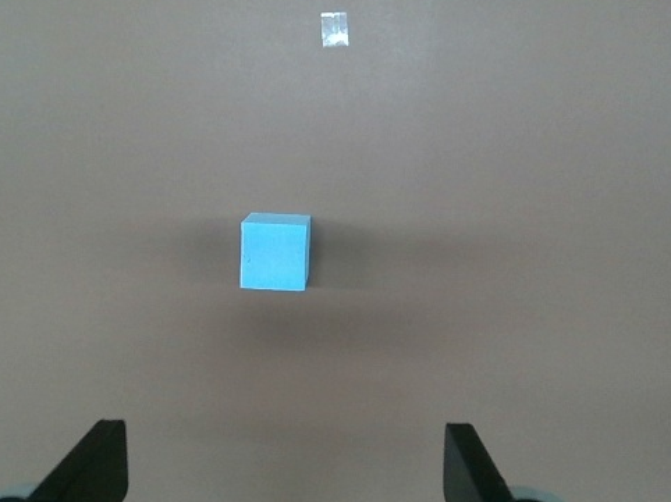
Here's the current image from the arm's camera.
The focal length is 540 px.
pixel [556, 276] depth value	0.549 metres
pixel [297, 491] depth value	0.618 metres
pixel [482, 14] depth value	0.484 metres
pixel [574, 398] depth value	0.583 metres
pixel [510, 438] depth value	0.595 metres
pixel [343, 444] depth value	0.601 metres
